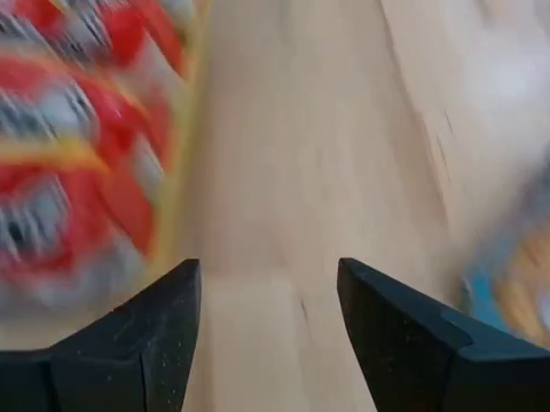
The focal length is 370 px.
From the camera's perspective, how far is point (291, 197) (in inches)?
7.80

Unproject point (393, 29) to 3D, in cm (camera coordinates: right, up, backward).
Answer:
(7.9, 11.9, -25.7)

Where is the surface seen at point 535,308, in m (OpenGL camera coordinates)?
(0.111, -0.044, -0.169)

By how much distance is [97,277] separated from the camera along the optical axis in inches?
6.47

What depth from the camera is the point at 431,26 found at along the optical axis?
26.4 cm

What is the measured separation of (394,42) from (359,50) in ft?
0.088

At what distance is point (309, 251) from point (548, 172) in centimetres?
15.5

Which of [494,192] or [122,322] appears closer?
[122,322]

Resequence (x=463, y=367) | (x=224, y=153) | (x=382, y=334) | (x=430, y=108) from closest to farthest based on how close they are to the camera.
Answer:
(x=463, y=367), (x=382, y=334), (x=224, y=153), (x=430, y=108)

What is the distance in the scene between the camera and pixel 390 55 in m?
0.248

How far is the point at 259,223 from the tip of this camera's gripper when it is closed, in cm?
8.1

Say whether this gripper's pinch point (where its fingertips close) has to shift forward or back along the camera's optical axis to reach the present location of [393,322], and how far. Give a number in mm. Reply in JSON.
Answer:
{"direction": "back", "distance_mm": 31}

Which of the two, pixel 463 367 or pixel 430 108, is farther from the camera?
pixel 430 108

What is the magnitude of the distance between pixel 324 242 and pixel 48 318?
135 mm

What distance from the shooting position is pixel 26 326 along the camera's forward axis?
15.3 cm

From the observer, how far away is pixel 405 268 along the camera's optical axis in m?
0.194

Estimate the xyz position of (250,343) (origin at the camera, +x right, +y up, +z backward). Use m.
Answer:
(-0.011, -0.063, -0.167)

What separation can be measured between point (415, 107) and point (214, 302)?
16.7 cm

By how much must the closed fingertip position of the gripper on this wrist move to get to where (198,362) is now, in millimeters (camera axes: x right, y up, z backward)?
(-34, -50, -51)

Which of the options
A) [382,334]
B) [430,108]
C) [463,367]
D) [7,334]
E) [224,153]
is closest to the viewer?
[463,367]

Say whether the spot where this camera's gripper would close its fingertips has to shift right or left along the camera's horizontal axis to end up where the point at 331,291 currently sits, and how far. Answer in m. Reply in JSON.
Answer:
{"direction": "right", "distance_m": 0.027}

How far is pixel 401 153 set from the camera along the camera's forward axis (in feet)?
0.722

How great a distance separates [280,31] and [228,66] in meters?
0.046

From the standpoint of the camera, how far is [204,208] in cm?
18.7

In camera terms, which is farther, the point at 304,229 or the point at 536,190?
the point at 536,190

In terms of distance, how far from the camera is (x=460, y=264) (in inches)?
7.88

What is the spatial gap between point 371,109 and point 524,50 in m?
0.128
